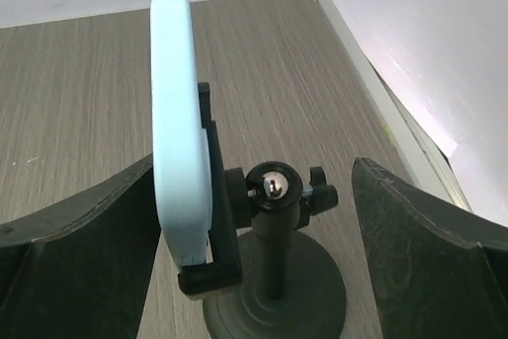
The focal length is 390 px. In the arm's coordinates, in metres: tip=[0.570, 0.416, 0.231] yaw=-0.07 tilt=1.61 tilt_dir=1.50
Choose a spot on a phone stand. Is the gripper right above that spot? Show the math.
Phone stand: pixel (276, 312)
Where the gripper would land: (256, 210)
Gap right in the image ≈ 0.021 m
Gap up in the image ≈ -0.001 m
Image right, in the arm's axes = (cos(yaw), sin(yaw)) = (cos(-0.07), sin(-0.07)) = (0.998, -0.070)
Image up, in the arm's axes = (-sin(yaw), cos(yaw)) = (0.070, 0.998)
Move = gap right × image right + gap up × image up = 0.021 × (0.998, -0.070) + (-0.001) × (0.070, 0.998) = (0.021, -0.002) m
Target = tip + move = (0.570, 0.416) + (0.021, -0.002) = (0.591, 0.414) m
Length of the move = √(0.021² + (-0.002)²) = 0.021 m
Lined up (within 0.02 m)? 0.021 ≥ 0.02, so no
